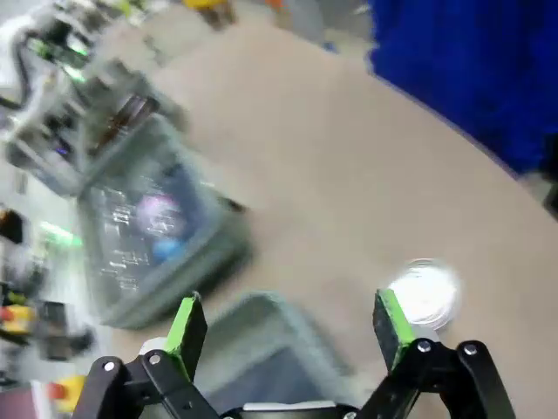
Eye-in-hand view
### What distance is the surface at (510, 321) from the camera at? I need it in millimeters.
About 266mm

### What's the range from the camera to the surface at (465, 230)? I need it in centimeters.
About 33.7cm

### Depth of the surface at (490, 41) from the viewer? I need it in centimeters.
About 34.3cm

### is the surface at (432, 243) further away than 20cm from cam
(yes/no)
Yes

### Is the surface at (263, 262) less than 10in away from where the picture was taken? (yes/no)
No

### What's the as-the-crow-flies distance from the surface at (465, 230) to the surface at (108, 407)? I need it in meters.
About 0.382m

